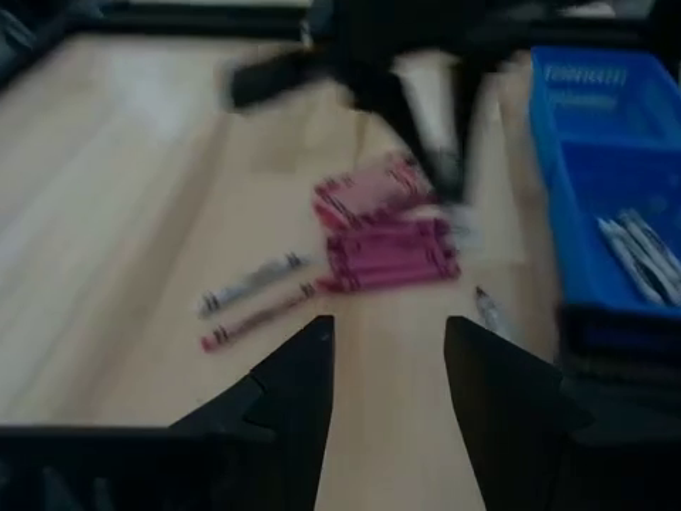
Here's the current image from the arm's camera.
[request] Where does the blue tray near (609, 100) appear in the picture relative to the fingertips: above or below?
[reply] above
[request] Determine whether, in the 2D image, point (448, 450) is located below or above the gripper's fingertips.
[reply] below
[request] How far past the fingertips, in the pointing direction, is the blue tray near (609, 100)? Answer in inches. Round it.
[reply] about 15 inches
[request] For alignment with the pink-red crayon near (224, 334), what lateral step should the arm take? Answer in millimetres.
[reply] left: 87 millimetres
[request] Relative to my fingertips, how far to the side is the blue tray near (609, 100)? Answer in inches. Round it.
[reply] right: 9 inches
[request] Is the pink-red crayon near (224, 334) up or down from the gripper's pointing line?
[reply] down
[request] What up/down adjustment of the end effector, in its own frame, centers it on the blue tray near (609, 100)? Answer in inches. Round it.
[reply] up: 2 inches
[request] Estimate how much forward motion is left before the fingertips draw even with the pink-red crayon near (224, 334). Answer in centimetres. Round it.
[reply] about 15 centimetres
